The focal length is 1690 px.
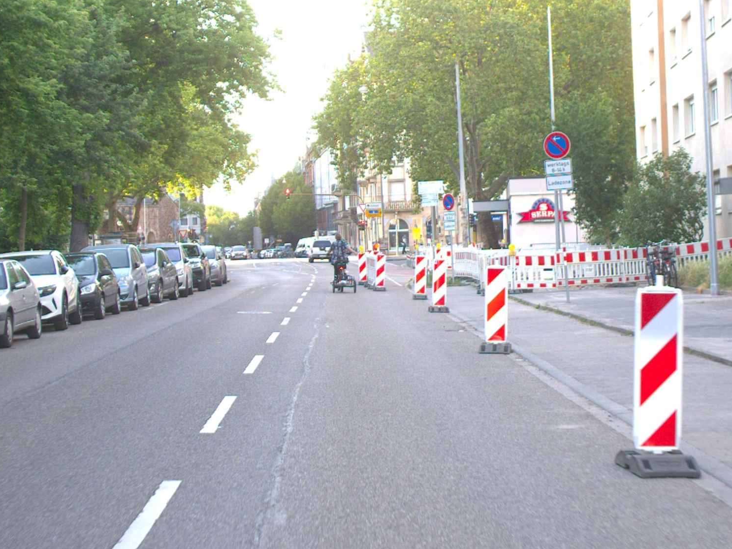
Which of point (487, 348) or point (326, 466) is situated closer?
point (326, 466)

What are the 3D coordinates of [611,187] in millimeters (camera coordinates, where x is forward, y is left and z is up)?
(60171, -8752, 3088)

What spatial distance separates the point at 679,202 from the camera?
4976 centimetres

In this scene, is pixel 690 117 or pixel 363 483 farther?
pixel 690 117

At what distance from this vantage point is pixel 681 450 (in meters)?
11.0

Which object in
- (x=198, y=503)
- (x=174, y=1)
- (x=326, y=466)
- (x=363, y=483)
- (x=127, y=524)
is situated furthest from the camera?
(x=174, y=1)

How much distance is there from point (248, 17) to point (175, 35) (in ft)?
16.4

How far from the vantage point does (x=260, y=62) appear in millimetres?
61398

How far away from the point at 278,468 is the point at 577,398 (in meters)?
5.79

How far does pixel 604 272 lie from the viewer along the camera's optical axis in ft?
150

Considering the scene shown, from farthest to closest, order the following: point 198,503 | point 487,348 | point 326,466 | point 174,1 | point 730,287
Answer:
point 174,1 → point 730,287 → point 487,348 → point 326,466 → point 198,503

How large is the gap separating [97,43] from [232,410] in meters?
28.1

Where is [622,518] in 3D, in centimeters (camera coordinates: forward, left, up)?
(939, -142, -134)

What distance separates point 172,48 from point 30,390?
47623 millimetres

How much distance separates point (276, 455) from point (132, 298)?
26735mm

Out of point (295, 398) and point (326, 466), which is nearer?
point (326, 466)

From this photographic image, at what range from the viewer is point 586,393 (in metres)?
17.3

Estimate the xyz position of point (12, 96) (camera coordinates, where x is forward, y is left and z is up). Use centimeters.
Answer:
(4075, 856, 427)

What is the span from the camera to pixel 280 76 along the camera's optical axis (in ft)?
203

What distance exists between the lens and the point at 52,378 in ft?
62.9

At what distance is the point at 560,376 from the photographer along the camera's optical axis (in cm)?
1944

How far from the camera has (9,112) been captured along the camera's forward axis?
39.6m

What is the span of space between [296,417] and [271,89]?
47.5 m
